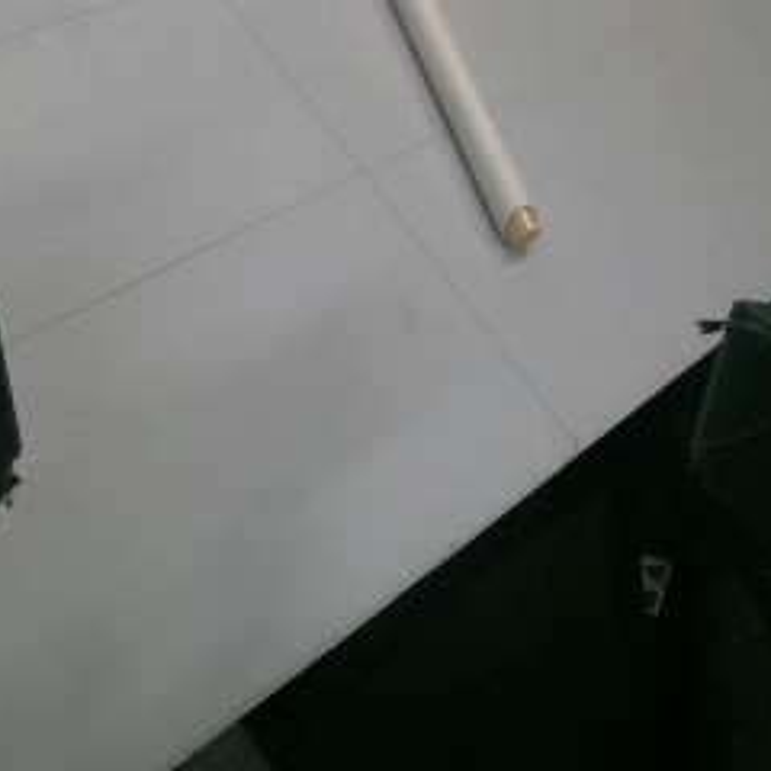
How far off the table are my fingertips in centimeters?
around 6.8cm
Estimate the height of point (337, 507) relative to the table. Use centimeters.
around 0.0cm
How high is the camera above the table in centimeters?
around 17.1cm
